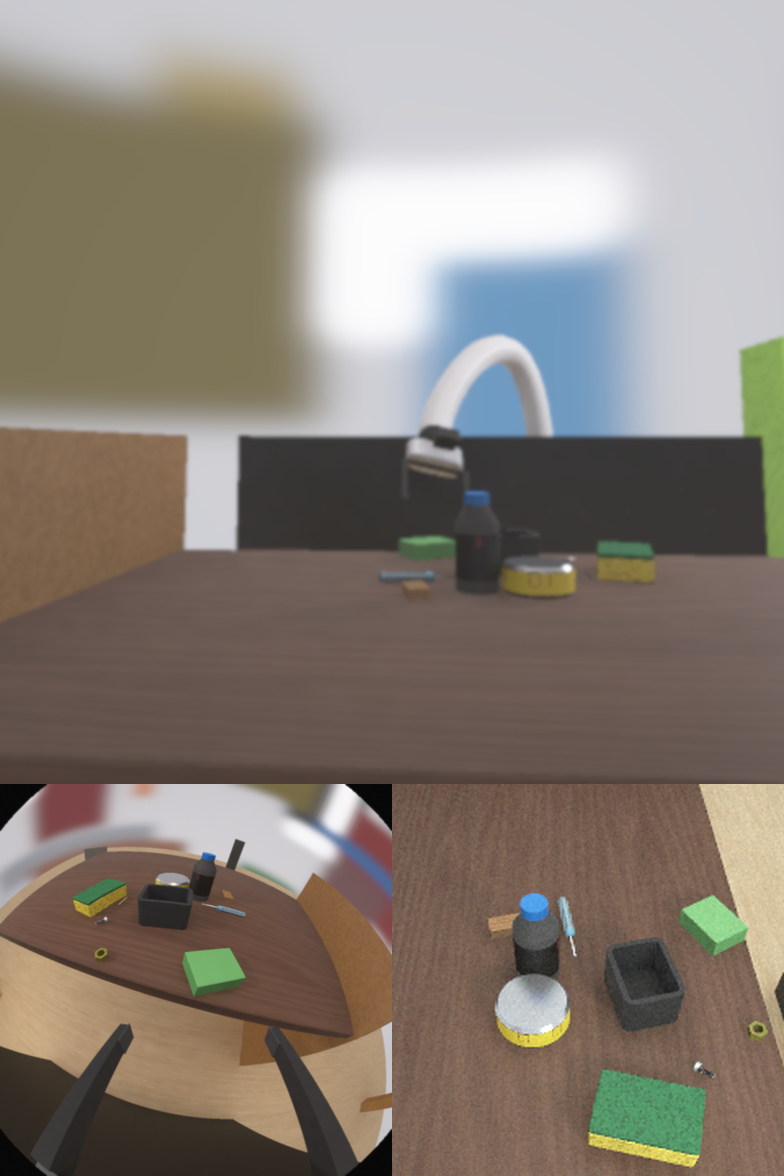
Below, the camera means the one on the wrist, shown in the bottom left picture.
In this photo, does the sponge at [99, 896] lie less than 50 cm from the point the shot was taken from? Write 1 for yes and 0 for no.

1

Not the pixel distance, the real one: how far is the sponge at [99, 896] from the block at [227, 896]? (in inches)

approx 11.9 in

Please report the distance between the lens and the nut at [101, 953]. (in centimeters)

I'd say 19.8 cm.

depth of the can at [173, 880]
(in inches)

12.0 in or so.

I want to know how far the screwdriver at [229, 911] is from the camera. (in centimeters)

It's about 32.0 cm away.

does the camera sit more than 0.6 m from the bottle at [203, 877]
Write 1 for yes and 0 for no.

0

